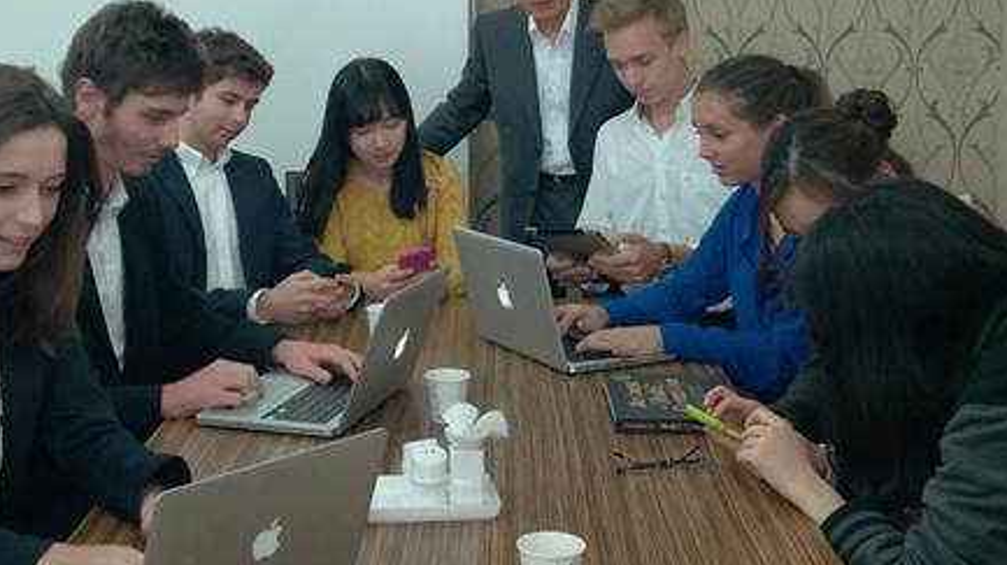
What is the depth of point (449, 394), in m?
2.10
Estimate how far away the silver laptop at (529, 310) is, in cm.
241.2
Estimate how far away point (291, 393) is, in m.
2.10
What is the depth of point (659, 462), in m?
1.88
